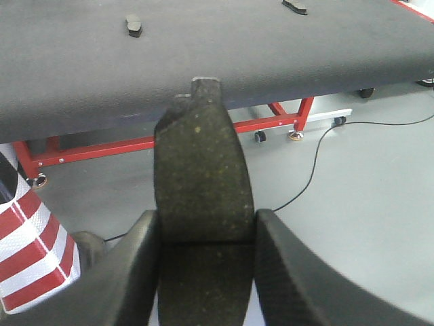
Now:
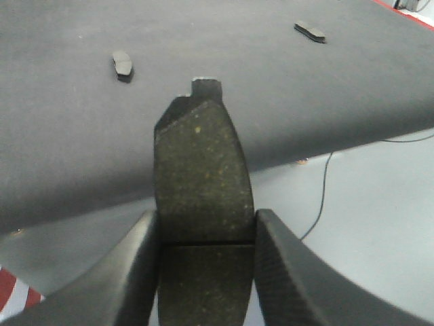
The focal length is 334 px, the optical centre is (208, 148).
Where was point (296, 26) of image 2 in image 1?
[283, 1]
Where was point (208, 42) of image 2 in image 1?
[206, 11]
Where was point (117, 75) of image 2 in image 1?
[128, 31]
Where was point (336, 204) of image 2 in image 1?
[325, 175]
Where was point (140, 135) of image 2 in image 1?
[145, 72]
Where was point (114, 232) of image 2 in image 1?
[122, 191]
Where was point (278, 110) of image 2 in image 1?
[257, 60]
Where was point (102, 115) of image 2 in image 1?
[115, 58]
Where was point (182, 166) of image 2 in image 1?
moved
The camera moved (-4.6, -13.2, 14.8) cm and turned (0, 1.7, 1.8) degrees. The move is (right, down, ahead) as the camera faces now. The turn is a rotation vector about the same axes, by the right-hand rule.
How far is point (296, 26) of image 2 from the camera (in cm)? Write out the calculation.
Match in image 1: (283, 1)
Lens distortion: small
Without the rotation = (283, 1) rotated by (0, -1.7, -1.8) degrees = (268, 0)
Parallax in x = 268 − 296 = -28 px
Pixels from centre = 268 − 208 = 60 px
Depth = (focal length × move right − pixels from centre × move ahead) ÷ parallax = (334 × (-4.6) − 60 × 14.8) ÷ (-28) = (-1536.4 − 888) ÷ (-28) = -2424.4 ÷ (-28) = 86.6 cm
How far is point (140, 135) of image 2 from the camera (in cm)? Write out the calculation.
Match in image 1: (145, 72)
Lens distortion: small
Without the rotation = (145, 72) rotated by (0, -1.7, -1.8) degrees = (132, 74)
Parallax in y = 74 − 135 = -61 px
Pixels from centre = 74 − 148 = -74 px
Depth = (focal length × move down − pixels from centre × move ahead) ÷ parallax = (334 × (-13.2) − (-74) × 14.8) ÷ (-61) = (-4408.8 − (-1095.2)) ÷ (-61) = -3313.6 ÷ (-61) = 54.3 cm
